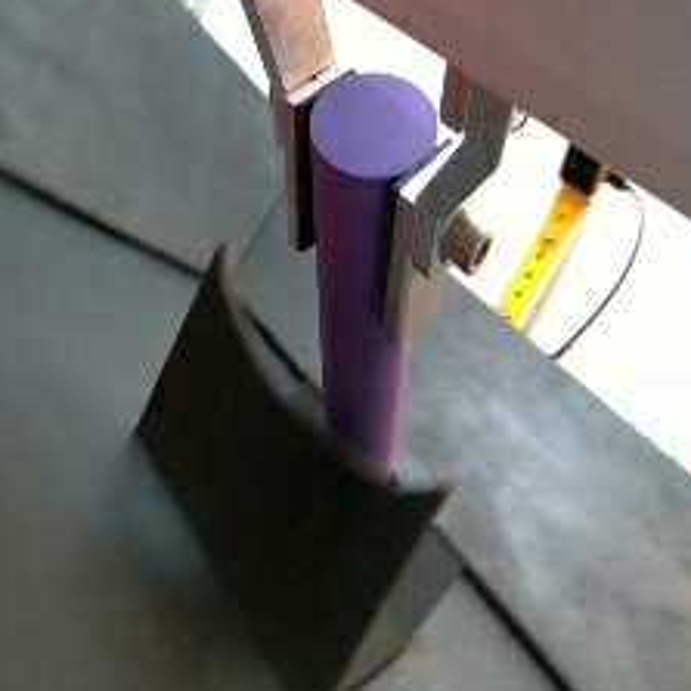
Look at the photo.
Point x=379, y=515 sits 15 cm from the camera.
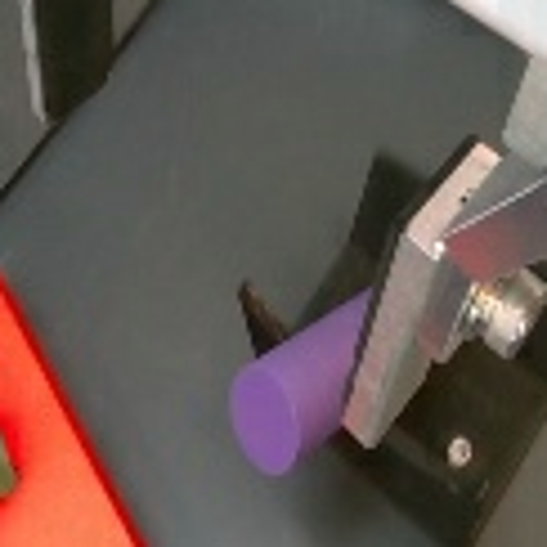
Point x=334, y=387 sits 26 cm from the camera.
